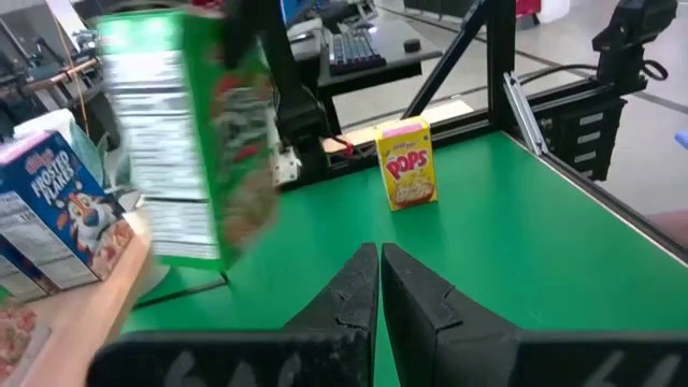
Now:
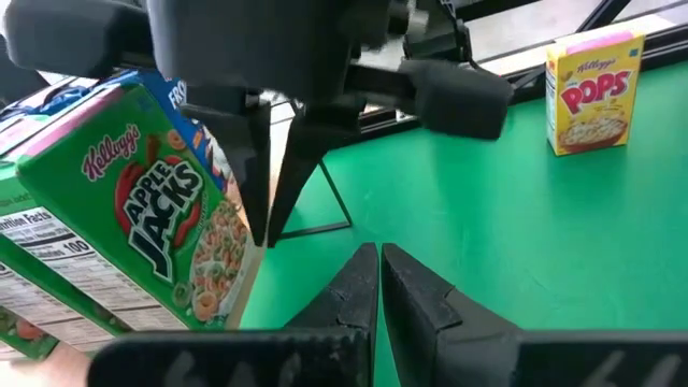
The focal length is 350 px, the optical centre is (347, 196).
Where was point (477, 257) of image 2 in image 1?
hidden
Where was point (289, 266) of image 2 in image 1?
[168, 327]
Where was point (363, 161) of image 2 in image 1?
hidden
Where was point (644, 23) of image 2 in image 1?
[455, 107]
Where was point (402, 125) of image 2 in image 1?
[278, 188]
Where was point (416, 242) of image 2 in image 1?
[283, 291]
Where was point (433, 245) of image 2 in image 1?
[297, 292]
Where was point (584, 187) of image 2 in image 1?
[408, 234]
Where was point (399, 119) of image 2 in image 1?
[275, 183]
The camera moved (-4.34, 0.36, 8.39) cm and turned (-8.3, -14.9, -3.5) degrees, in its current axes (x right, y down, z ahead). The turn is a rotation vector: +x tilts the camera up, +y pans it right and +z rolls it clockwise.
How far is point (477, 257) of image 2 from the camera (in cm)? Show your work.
In image 1: hidden, so can't triangulate
Estimated depth ~ 34.1 cm
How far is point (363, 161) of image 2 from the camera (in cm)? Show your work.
In image 1: hidden, so can't triangulate
Estimated depth ~ 53.9 cm
